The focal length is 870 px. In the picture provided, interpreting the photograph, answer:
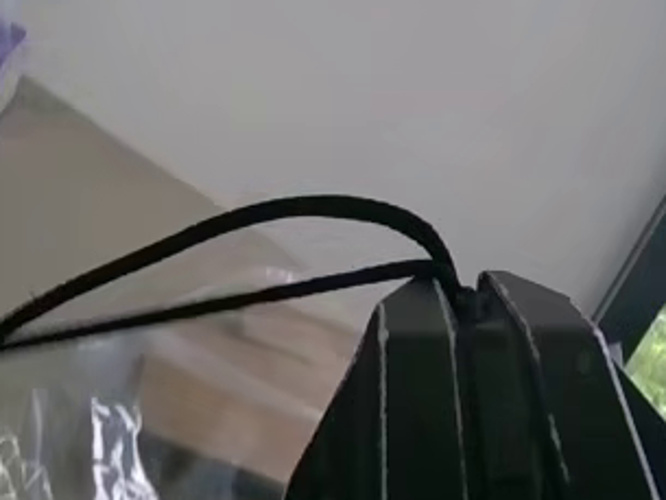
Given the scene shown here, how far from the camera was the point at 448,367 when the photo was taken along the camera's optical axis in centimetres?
7.2

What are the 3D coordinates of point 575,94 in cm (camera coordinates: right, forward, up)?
(22.3, 77.6, 14.2)

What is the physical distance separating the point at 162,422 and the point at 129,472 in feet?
0.108

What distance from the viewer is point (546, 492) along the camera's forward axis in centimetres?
6.3

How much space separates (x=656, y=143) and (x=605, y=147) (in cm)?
5.0

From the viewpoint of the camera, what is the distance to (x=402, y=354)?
75 mm

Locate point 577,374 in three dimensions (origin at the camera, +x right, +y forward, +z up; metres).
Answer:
(0.020, 0.070, -0.010)

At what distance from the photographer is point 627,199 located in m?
0.797

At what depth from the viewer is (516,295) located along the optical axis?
83mm

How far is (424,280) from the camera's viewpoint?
3.69 inches

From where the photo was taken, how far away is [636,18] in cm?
76.1

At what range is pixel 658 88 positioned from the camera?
776 mm

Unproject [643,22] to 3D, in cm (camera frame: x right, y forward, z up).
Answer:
(28.2, 76.2, 20.5)

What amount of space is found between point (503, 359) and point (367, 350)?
1.2cm

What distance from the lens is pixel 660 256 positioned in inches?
30.73
